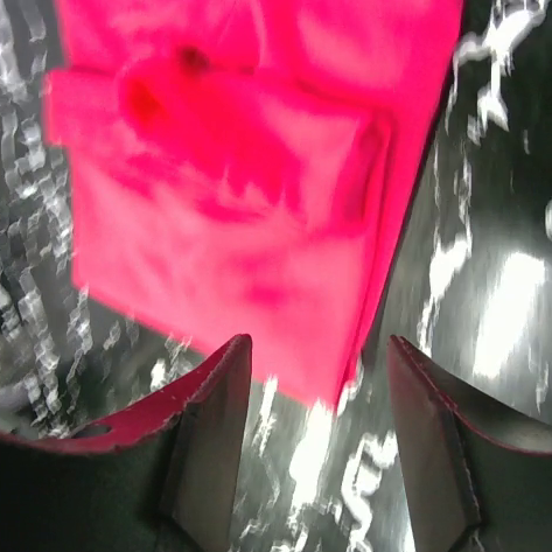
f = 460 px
Along the gripper's pointing direction, the crimson cloth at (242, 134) lies ahead of the fingertips by 4.2 inches.
Laterally, the crimson cloth lies away from the gripper tips by 1.4 inches to the left.
